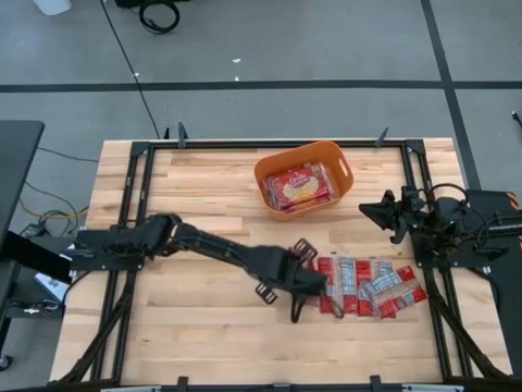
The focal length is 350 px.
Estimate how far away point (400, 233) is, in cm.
78.4
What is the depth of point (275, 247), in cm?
71.0
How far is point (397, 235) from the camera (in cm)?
78.8
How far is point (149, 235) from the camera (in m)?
0.704
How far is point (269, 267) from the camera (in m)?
0.681
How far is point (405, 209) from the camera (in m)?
0.844
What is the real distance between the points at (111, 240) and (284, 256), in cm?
47.5
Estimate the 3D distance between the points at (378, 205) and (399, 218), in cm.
8.8
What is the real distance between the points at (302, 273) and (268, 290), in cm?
16.6
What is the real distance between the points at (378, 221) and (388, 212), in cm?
3.5
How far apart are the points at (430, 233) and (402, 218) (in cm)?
11.4
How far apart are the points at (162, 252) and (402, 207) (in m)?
0.569
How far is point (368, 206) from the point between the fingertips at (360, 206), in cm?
2.1
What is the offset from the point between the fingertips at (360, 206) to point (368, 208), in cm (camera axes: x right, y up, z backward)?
1.5, -0.5, 1.5
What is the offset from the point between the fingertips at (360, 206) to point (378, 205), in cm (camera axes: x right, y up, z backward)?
4.8, 0.3, -0.4
